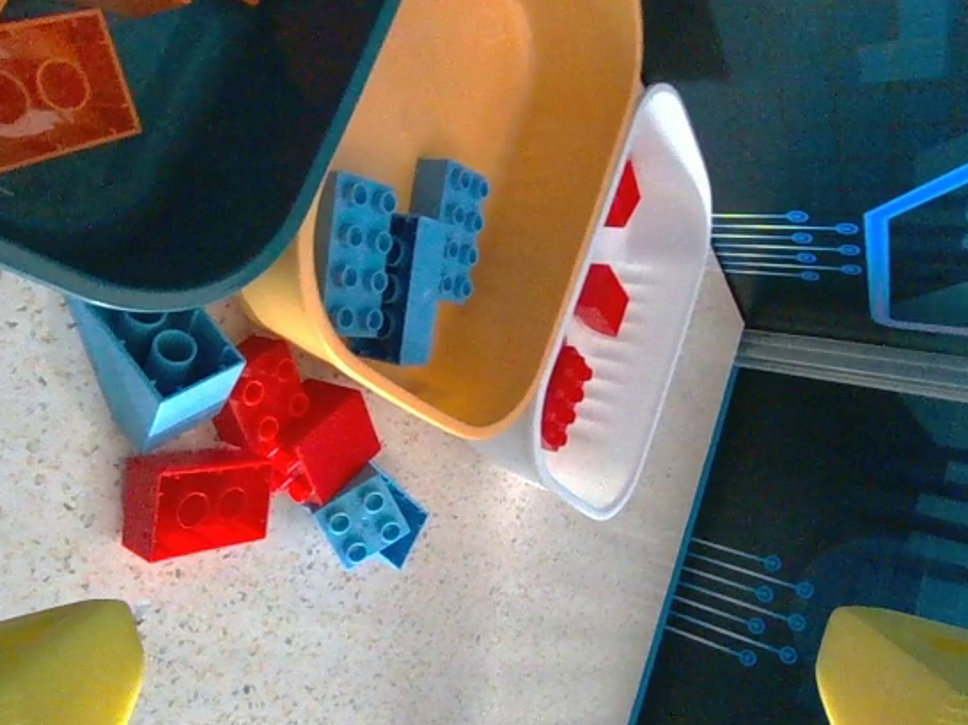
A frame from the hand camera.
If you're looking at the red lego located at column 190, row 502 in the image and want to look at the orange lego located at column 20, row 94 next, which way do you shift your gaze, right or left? Left.
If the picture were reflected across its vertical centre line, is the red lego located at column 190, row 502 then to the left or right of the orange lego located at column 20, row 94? Left.
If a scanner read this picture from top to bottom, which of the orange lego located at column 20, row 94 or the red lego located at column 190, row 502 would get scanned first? The orange lego.
